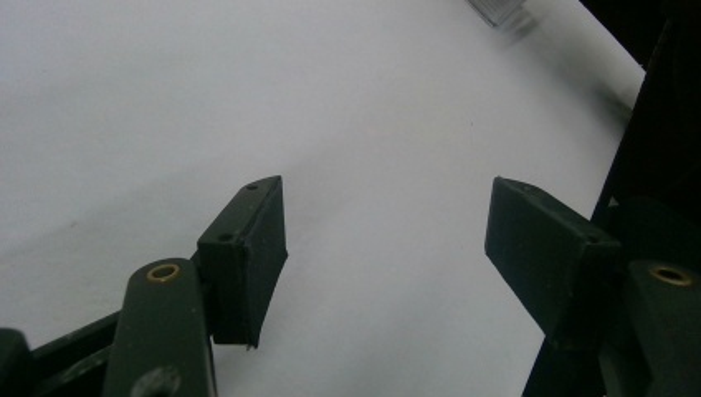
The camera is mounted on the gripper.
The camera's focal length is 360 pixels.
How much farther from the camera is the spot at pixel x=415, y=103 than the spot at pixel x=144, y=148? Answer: Approximately 0.087 m.
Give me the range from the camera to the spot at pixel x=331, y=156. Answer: Approximately 0.185 m.
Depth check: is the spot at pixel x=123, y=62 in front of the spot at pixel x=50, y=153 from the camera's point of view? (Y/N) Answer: N.
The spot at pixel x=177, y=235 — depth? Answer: Approximately 0.138 m.
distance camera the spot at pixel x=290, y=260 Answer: Approximately 0.154 m.
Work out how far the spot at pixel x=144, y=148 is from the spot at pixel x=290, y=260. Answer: Approximately 0.076 m.
